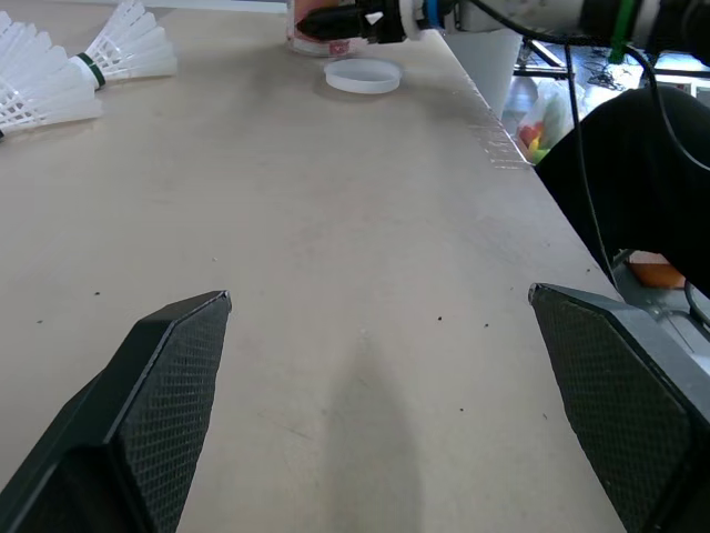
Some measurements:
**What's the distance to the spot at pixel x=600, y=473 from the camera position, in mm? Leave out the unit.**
75

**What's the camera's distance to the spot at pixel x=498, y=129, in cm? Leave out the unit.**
33.3

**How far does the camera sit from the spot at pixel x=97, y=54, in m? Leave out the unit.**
0.335

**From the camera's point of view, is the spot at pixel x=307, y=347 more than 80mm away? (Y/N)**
Y

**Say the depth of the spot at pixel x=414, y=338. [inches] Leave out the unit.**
6.6

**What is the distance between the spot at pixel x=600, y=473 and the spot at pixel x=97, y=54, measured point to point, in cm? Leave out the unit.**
40.9

